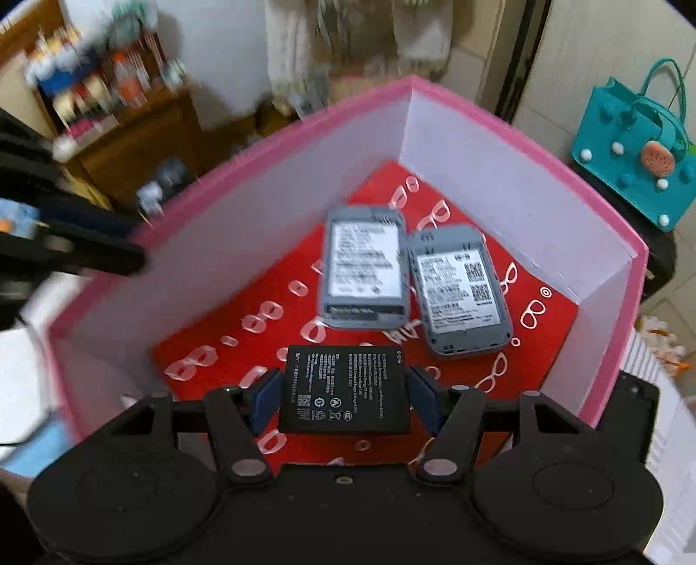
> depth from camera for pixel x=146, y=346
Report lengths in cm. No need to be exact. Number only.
18
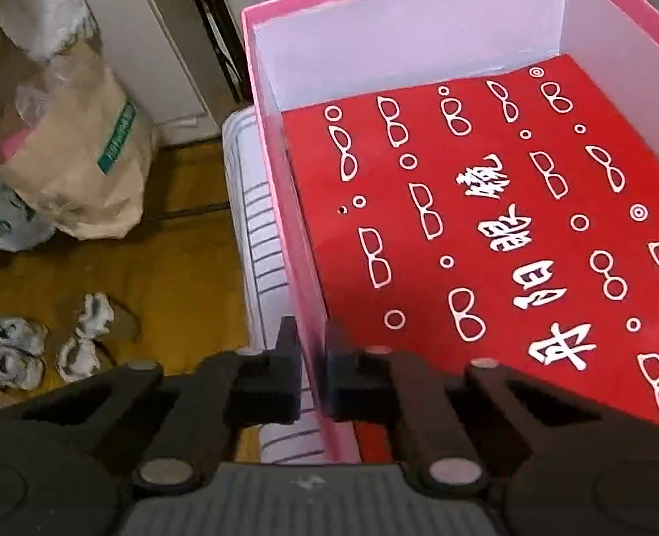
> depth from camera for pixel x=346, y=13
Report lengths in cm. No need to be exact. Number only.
24
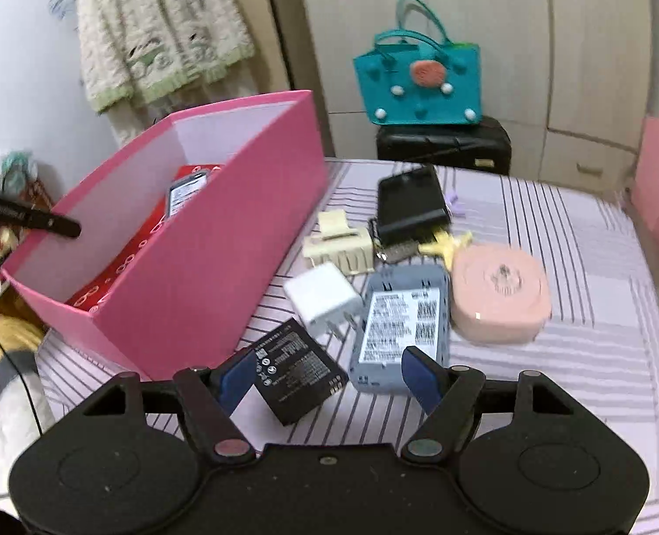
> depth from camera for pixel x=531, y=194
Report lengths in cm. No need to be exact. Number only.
30
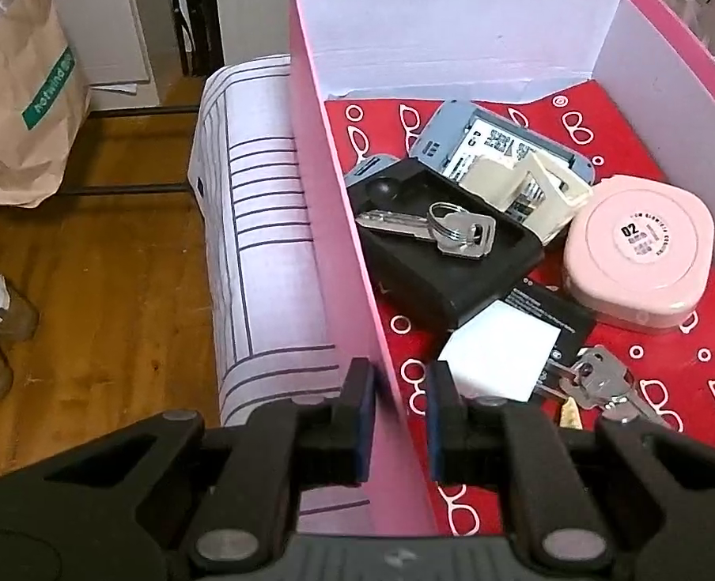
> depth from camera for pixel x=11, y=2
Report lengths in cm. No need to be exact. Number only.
74
